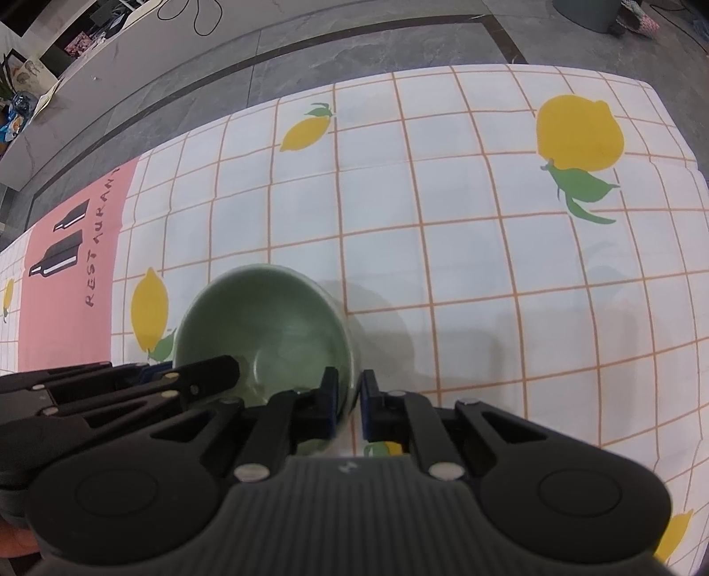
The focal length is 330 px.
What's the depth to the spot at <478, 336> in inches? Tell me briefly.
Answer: Roughly 6.9 in.
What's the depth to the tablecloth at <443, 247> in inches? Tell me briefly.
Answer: Roughly 7.4 in.
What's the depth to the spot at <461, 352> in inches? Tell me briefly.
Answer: Roughly 6.9 in.
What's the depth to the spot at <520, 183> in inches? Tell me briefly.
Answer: Roughly 7.3 in.
